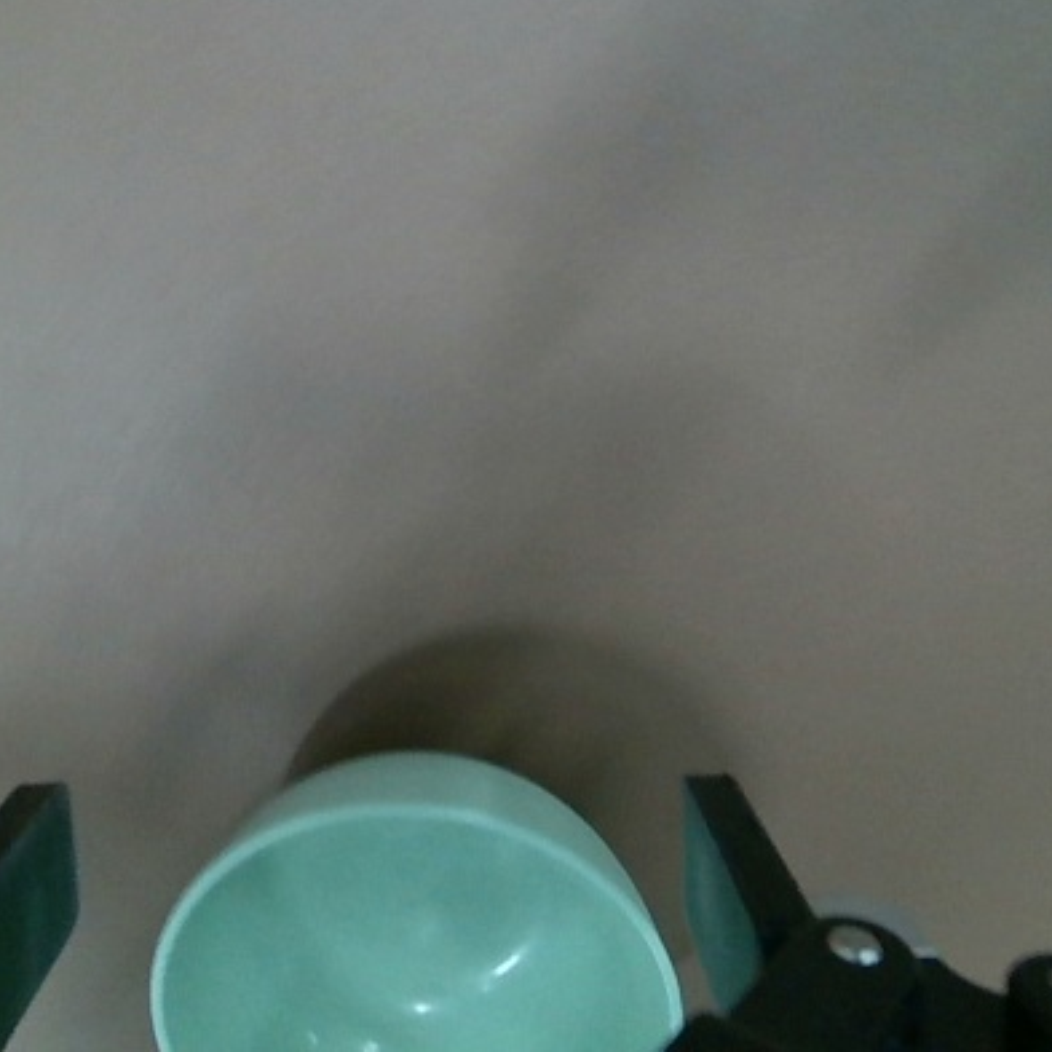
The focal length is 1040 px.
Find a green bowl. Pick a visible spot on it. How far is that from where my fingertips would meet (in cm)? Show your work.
Where the fingertips would meet: pixel (382, 791), depth ≈ 16.4 cm
Green bowl: pixel (410, 903), depth ≈ 28.3 cm
Forward = object depth - fingertip depth = 28.3 - 16.4 = 11.9 cm
Right of the fingertips ≈ 0.0 cm
Down from the fingertips ≈ 7.5 cm
Total distance = √(forward² + right² + down²) = √(11.9² + 0.0² + 7.5²) = 14.1 cm
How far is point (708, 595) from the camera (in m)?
0.281
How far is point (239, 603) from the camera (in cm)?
28.9
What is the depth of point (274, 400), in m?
0.272
